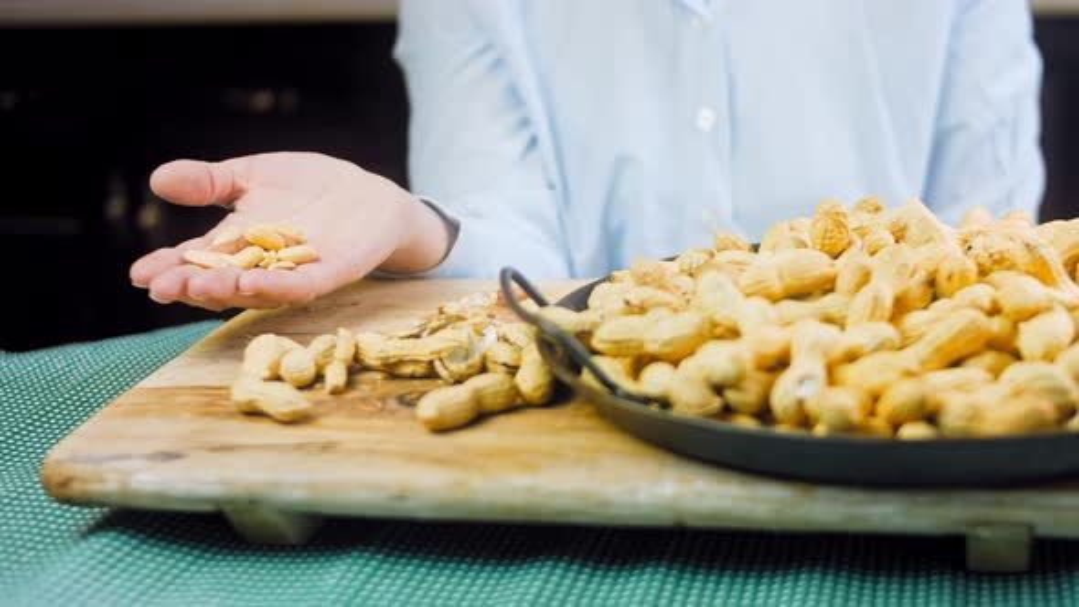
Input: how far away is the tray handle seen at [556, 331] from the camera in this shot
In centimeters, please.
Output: 82.8
